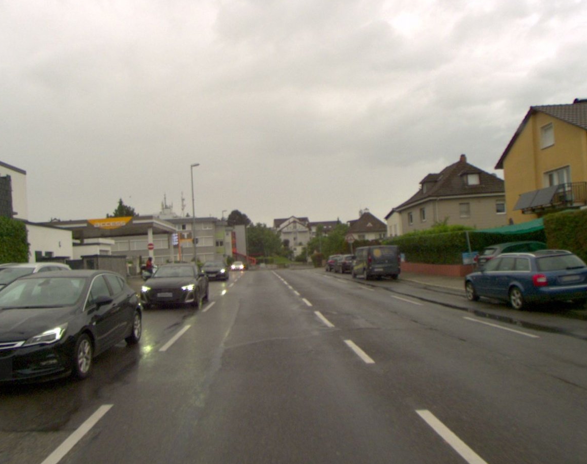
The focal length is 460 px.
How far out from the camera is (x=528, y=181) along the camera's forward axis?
3005 centimetres

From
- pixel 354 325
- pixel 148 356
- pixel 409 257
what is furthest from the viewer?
pixel 409 257

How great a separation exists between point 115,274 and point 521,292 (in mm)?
22467

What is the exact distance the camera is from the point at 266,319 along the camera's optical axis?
40.1 ft

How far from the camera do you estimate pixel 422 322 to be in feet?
37.2

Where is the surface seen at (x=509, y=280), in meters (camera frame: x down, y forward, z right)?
(1.30, 12.36, 5.48)

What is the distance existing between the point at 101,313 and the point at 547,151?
28616 millimetres

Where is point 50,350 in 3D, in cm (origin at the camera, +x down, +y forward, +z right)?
(146, 540, -301)

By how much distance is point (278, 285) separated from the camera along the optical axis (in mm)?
25080

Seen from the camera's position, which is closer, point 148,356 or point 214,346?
point 148,356

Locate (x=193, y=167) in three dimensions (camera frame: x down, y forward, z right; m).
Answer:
(-5.85, 42.69, -9.50)

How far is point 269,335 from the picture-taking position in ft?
32.1

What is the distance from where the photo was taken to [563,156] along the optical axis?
88.8 ft

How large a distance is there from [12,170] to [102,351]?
30.4m

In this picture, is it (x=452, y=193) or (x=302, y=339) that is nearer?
(x=302, y=339)

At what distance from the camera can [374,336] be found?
9.46m

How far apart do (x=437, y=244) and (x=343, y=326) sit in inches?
659

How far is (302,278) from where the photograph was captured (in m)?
31.8

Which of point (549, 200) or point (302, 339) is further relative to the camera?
point (549, 200)

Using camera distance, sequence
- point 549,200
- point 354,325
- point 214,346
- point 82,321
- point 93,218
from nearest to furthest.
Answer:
point 82,321
point 214,346
point 354,325
point 549,200
point 93,218

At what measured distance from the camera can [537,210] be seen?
91.3 feet

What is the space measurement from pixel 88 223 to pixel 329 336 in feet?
111

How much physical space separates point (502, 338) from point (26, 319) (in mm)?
8223
